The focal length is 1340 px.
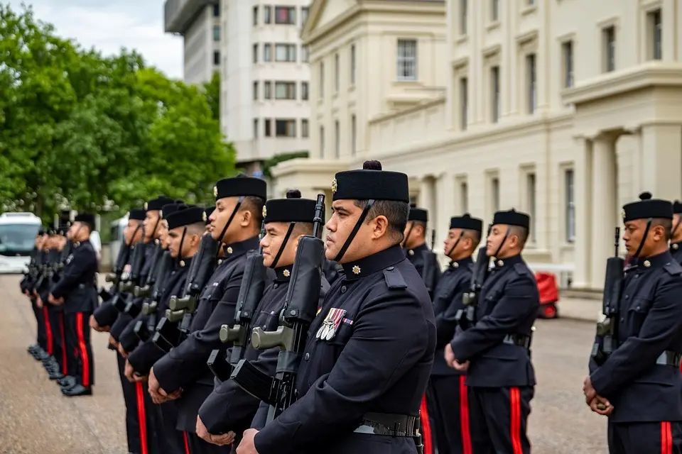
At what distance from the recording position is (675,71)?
3297cm

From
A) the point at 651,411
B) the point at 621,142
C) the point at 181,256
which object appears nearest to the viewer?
the point at 651,411

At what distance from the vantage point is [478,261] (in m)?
10.7

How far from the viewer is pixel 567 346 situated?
22562mm

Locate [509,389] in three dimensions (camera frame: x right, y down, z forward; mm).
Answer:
(1223, 1176, 9719)

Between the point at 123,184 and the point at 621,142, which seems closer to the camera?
the point at 621,142

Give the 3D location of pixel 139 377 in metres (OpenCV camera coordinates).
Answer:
(-1.40, 1.05, 9.34)

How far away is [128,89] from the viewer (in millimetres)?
63938

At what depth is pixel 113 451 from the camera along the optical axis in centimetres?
1186

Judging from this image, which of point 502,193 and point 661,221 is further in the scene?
point 502,193

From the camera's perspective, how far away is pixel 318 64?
7406 centimetres

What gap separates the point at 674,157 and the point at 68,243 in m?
19.6

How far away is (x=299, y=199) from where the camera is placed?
271 inches

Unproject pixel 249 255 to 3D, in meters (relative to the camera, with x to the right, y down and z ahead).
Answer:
(-0.51, 0.16, 7.50)

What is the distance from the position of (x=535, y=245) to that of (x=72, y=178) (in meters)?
24.5

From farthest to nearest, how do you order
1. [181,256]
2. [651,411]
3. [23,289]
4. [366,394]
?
[23,289] → [181,256] → [651,411] → [366,394]

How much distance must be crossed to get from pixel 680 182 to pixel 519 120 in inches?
476

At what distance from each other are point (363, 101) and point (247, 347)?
5904 cm

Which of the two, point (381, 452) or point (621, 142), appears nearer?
point (381, 452)

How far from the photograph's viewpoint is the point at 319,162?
70.4 metres

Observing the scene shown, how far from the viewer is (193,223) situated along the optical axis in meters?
9.58

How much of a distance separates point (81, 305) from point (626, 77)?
69.5 feet

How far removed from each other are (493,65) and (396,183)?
144 feet
